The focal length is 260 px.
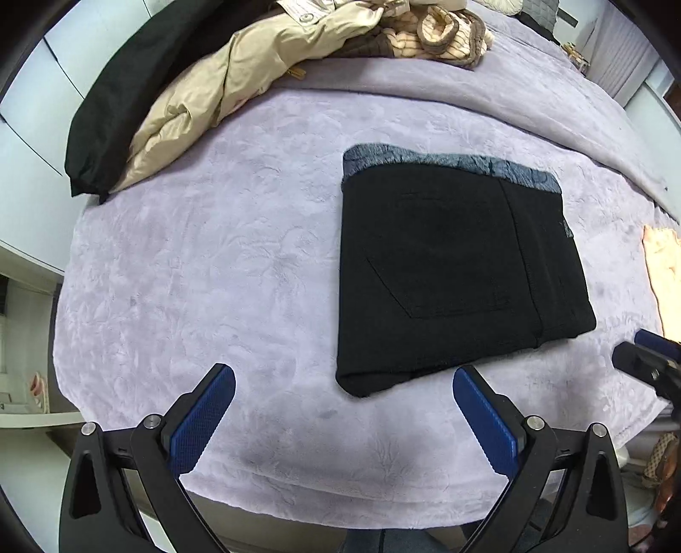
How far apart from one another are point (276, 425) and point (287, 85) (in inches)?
18.52

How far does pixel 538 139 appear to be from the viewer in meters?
0.311

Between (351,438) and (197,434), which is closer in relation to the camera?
(197,434)

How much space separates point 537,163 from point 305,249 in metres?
0.383

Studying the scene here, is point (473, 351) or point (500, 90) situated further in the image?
point (500, 90)

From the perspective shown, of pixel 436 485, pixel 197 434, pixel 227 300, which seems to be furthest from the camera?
pixel 227 300

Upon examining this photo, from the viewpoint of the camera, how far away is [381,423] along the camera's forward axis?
20.6 centimetres

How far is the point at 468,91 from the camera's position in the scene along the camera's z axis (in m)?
0.298

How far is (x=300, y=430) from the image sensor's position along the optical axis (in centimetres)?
20.6

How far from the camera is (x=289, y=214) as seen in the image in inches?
10.97

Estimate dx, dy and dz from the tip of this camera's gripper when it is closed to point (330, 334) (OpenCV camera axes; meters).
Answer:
(-0.010, 0.007, 0.111)

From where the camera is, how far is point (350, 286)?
8.10 inches

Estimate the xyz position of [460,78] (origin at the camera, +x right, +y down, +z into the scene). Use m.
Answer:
(0.196, -0.349, 0.295)

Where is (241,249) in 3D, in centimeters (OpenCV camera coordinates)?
(-11.1, -4.4, 27.1)

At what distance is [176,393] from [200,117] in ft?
1.123

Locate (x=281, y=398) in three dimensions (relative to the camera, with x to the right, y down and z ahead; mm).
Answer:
(-54, 98, 216)

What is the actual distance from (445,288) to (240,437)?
227mm

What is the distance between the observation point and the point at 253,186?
0.953 ft

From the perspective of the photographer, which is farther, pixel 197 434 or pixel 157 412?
pixel 157 412

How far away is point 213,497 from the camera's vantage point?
0.181 m

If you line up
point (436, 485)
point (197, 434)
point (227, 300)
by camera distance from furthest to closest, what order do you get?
point (227, 300) > point (436, 485) > point (197, 434)

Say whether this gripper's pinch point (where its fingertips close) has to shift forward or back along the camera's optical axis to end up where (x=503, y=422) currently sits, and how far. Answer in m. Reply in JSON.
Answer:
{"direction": "back", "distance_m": 0.065}

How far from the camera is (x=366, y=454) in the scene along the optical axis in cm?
19.8

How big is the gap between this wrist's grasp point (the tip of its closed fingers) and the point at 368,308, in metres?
0.073

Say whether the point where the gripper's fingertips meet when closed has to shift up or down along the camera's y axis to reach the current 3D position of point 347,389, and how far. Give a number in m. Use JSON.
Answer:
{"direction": "down", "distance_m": 0.050}

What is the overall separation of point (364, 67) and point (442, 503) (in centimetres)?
58.3

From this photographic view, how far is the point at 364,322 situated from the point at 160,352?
0.233 metres
